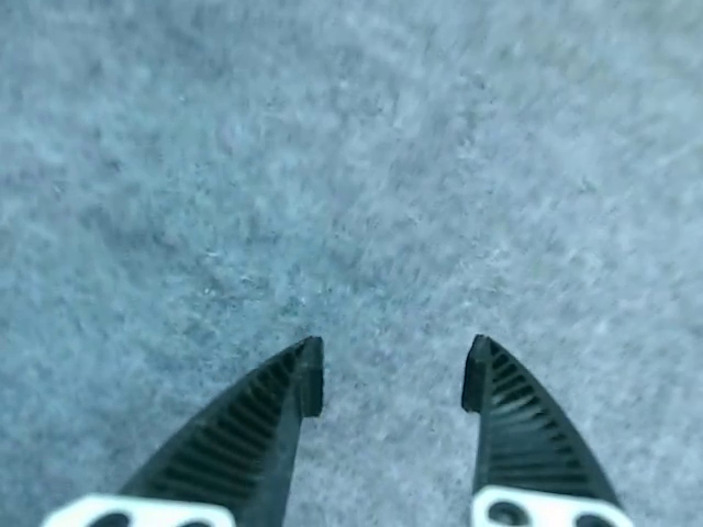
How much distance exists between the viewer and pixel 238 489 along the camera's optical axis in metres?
0.082

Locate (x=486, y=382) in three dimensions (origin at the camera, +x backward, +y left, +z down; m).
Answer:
(-0.106, -0.026, 0.025)

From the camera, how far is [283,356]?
4.53 inches

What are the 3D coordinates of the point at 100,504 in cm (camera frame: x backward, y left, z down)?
(-7.3, 3.9, 3.5)

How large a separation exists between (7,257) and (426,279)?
0.374ft

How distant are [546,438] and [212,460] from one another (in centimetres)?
6.0

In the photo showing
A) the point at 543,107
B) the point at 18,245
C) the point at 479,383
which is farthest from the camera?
the point at 543,107

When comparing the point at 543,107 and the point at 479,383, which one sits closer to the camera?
the point at 479,383

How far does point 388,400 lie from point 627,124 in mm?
115

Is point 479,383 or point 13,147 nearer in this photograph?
point 479,383

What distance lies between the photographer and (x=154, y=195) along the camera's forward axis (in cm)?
13.8

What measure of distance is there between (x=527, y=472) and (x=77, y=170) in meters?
0.133

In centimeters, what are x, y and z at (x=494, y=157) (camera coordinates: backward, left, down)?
(-15.1, -4.0, -3.3)

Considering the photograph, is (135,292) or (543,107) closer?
(135,292)

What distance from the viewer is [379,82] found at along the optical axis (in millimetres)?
151

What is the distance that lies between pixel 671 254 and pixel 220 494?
0.476 ft

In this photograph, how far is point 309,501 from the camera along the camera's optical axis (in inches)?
5.19

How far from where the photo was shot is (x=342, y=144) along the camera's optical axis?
14.7 centimetres

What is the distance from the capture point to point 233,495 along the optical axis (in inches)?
3.16

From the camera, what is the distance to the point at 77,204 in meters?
0.135

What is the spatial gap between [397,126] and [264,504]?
0.358ft

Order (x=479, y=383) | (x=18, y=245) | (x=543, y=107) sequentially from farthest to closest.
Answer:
(x=543, y=107)
(x=18, y=245)
(x=479, y=383)

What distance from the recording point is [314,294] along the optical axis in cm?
13.9
